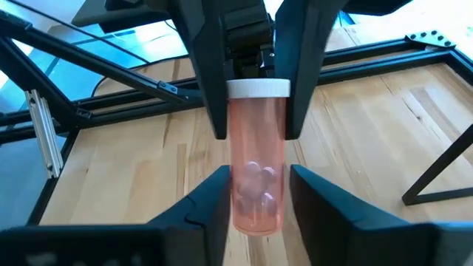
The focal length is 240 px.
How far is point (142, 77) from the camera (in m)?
0.409
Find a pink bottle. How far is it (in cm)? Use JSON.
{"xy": [259, 95], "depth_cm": 9.3}
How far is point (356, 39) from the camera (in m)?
0.521
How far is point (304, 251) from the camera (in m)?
0.283
